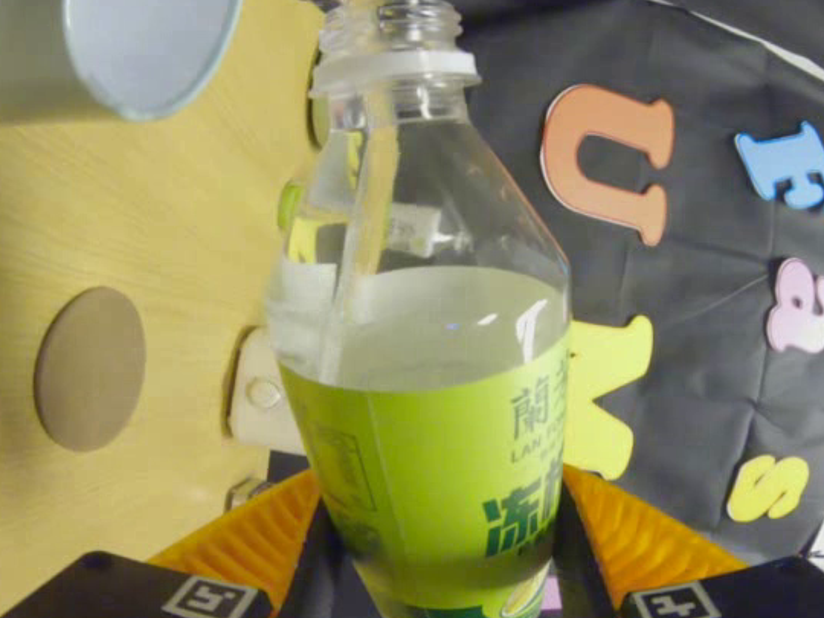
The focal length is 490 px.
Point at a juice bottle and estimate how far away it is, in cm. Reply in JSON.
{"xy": [428, 356], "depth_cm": 8.2}
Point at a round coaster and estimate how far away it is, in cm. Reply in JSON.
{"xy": [90, 371], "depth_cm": 20.4}
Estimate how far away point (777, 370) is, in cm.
88.4
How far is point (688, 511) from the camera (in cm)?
80.3
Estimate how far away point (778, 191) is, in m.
0.942
